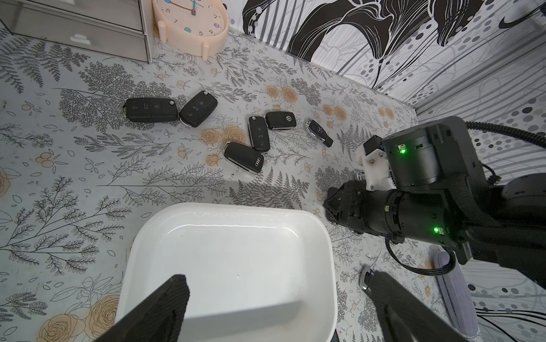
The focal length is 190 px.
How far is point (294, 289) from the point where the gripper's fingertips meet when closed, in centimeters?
24.4

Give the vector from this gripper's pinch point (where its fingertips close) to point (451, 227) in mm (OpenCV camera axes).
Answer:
(173, 0, 95)

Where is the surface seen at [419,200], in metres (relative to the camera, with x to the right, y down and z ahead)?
(0.163, 0.030, 0.219)

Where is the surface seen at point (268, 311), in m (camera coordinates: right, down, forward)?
(-0.011, 0.188, 0.278)

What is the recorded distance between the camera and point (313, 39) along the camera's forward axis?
18.88 inches

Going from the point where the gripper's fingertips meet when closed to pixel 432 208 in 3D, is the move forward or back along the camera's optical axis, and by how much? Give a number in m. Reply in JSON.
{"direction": "forward", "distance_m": 0.108}

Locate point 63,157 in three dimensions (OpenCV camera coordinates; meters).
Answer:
(-0.260, -0.017, 0.235)

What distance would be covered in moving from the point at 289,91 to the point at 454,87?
60.1 centimetres

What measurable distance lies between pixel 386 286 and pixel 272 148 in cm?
31.2

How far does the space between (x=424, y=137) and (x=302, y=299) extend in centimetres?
27.0

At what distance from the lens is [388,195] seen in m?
0.260

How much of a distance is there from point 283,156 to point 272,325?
0.256m

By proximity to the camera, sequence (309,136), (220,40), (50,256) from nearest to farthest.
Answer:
1. (50,256)
2. (220,40)
3. (309,136)

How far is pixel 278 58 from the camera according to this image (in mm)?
452

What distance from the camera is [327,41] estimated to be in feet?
1.596

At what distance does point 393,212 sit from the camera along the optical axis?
0.797ft

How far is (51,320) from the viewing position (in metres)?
0.194

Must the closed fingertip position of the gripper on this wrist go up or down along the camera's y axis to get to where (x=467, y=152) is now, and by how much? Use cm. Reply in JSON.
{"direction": "up", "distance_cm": 6.8}

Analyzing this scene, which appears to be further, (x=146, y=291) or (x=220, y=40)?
(x=220, y=40)

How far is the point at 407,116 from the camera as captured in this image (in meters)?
0.643

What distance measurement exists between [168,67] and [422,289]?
666mm

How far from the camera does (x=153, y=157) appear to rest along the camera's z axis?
0.911 feet

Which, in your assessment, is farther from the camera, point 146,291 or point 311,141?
point 311,141

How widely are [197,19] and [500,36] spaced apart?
75.2 cm

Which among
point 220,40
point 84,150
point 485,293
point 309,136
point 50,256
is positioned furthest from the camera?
point 485,293

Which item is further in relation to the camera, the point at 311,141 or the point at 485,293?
the point at 485,293

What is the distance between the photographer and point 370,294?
8.2cm
